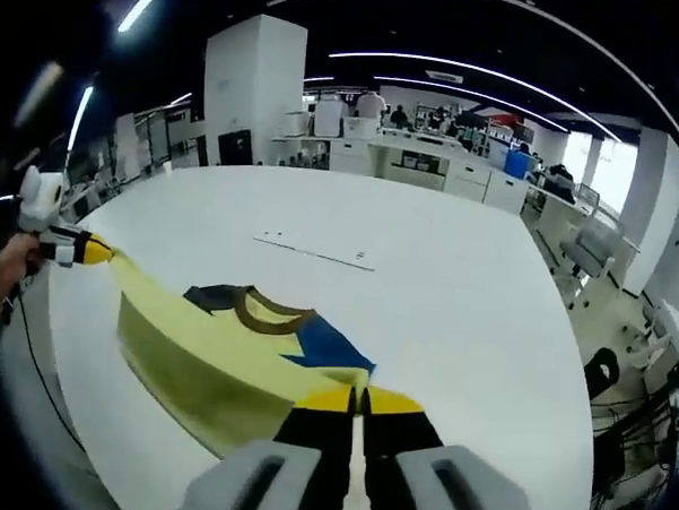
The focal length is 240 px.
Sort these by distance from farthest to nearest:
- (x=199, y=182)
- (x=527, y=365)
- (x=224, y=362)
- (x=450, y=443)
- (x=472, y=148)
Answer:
1. (x=472, y=148)
2. (x=199, y=182)
3. (x=527, y=365)
4. (x=450, y=443)
5. (x=224, y=362)

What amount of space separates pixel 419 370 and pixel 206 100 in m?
3.581

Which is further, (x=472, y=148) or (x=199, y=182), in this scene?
(x=472, y=148)

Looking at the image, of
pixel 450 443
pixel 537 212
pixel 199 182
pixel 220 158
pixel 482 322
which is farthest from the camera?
pixel 537 212

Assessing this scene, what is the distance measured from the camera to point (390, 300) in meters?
0.372

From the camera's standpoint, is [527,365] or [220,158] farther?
[220,158]

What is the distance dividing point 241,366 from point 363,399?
0.261ft

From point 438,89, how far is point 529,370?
20.366 ft

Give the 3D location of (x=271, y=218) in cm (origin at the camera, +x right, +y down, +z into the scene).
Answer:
(-17.7, -9.6, 60.0)

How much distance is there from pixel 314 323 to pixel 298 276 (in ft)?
0.387

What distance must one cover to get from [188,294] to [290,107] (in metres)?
3.114

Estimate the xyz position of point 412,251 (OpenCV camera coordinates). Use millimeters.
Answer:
(155, -8, 489)

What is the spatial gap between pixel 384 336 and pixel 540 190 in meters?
2.236

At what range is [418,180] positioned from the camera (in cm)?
366.2

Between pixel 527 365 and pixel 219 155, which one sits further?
pixel 219 155

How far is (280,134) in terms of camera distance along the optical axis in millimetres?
2464

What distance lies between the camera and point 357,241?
20.29 inches

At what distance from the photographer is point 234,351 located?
138 mm

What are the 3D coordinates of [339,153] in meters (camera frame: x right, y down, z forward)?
(-0.010, -1.011, 2.212)

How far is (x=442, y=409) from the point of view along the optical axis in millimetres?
217

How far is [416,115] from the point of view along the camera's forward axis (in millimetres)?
4847

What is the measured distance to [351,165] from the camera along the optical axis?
2.240 m

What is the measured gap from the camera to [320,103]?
2.065 metres
